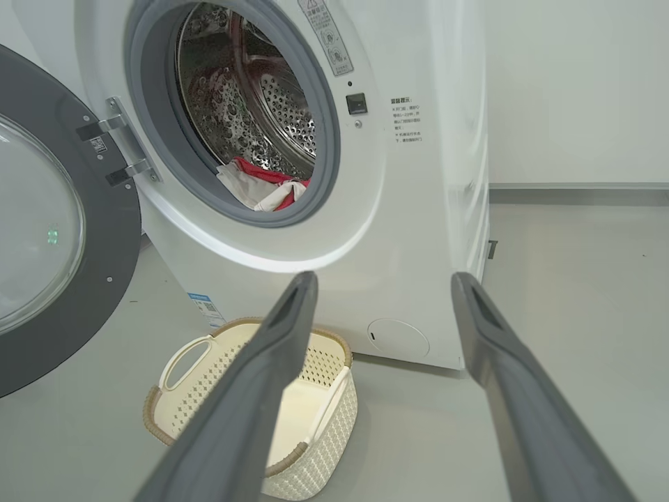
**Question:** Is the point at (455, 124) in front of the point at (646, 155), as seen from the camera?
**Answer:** Yep.

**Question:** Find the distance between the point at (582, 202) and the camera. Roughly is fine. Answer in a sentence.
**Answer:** In camera coordinates, the point at (582, 202) has a depth of 919 mm.

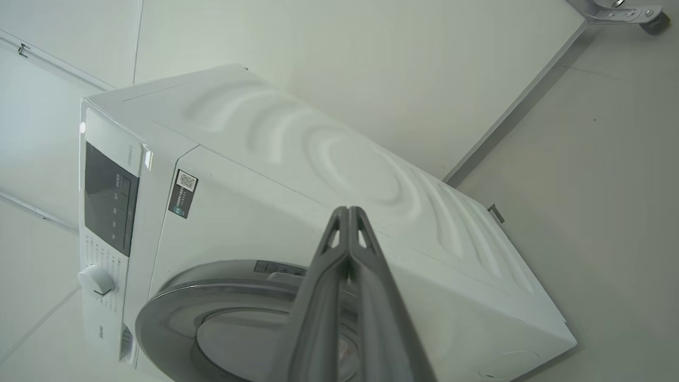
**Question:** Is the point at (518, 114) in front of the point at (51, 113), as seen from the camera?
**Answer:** Yep.

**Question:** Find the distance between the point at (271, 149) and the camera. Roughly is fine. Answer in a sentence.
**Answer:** In camera coordinates, the point at (271, 149) has a depth of 383 mm.

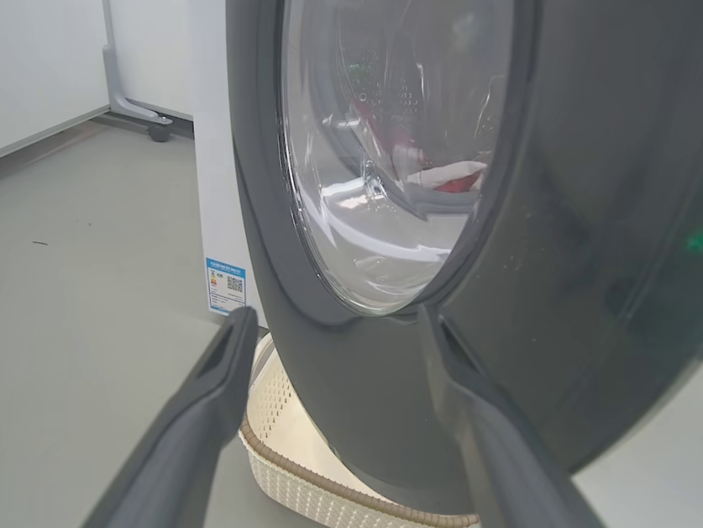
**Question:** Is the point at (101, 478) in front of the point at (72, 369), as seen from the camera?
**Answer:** Yep.

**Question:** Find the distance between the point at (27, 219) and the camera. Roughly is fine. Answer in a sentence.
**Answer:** In camera coordinates, the point at (27, 219) has a depth of 675 mm.

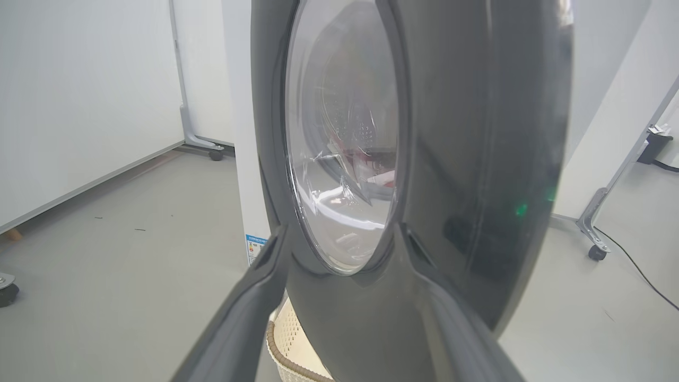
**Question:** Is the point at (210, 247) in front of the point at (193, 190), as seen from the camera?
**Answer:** Yep.

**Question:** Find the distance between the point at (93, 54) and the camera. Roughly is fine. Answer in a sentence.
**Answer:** In camera coordinates, the point at (93, 54) has a depth of 716 mm.

